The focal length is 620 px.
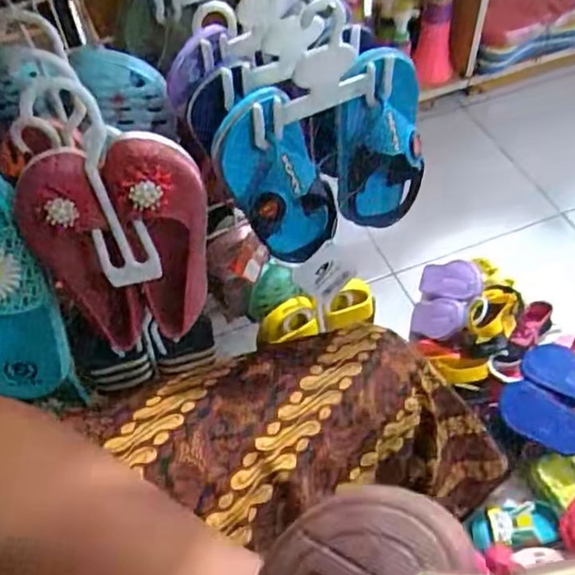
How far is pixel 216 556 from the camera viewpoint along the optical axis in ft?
1.144

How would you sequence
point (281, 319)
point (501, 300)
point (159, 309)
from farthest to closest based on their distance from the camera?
point (501, 300), point (281, 319), point (159, 309)

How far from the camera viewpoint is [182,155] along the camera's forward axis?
435mm

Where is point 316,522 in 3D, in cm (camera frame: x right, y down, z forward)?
(1.2, 9.4, 25.0)

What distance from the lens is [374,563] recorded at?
23.2 centimetres

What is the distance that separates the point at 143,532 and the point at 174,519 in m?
0.021

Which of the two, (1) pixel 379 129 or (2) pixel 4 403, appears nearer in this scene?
(2) pixel 4 403

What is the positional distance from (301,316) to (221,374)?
0.737 ft

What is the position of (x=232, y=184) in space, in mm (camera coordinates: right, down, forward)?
(-39, -74, 450)

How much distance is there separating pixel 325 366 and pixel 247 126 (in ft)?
0.664

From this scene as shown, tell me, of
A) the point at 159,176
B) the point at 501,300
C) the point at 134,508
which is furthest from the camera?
the point at 501,300

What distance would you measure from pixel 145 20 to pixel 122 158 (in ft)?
0.654

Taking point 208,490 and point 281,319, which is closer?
point 208,490

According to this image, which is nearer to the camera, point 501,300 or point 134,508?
point 134,508

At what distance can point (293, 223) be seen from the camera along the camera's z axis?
47.3 centimetres

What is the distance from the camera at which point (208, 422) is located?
451mm

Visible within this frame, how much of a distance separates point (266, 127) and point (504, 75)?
1315 mm

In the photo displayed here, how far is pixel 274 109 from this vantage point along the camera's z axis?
0.421m

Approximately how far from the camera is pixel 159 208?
42.9 centimetres

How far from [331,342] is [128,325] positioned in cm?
17.3

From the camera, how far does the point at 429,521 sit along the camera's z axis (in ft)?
0.748

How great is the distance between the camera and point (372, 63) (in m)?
0.436

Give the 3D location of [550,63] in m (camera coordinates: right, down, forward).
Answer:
(0.653, -0.558, 1.556)
